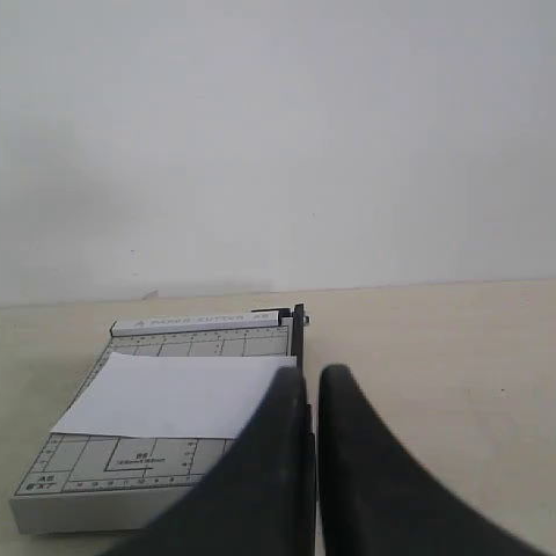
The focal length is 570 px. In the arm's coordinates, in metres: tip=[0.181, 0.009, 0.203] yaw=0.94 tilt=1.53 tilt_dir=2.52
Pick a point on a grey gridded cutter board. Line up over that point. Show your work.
Grey gridded cutter board: at (86, 483)
Spot straight below the gripper: below the picture
Offset right in the picture ≈ -0.158 m
Offset up in the picture ≈ 0.191 m
Picture right, in the arm's axes = (cos(yaw), sin(yaw)) = (cos(0.94), sin(0.94)) = (0.590, 0.808)
Picture up, in the arm's axes = (-sin(yaw), cos(yaw)) = (-0.808, 0.590)
Move = offset right × picture right + offset up × picture up = -0.158 × (0.590, 0.808) + 0.191 × (-0.808, 0.590) = (-0.248, -0.015) m
New position = tip + move = (0.181, 0.009) + (-0.248, -0.015) = (-0.067, -0.006) m
Length of the move = √((-0.248)² + (-0.015)²) = 0.248 m
Lined up before moving (within 0.02 m)? 0.248 ≥ 0.02, so no
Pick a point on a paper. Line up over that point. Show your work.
Paper: at (139, 396)
Spot straight below the gripper: below the picture
Offset right in the picture ≈ -0.150 m
Offset up in the picture ≈ 0.287 m
Picture right, in the arm's axes = (cos(yaw), sin(yaw)) = (cos(0.94), sin(0.94)) = (0.590, 0.808)
Picture up, in the arm's axes = (-sin(yaw), cos(yaw)) = (-0.808, 0.590)
Move = offset right × picture right + offset up × picture up = -0.150 × (0.590, 0.808) + 0.287 × (-0.808, 0.590) = (-0.320, 0.048) m
New position = tip + move = (0.181, 0.009) + (-0.320, 0.048) = (-0.139, 0.057) m
Length of the move = √((-0.320)² + 0.048²) = 0.324 m
Lined up before moving (within 0.02 m)? 0.324 ≥ 0.02, so no
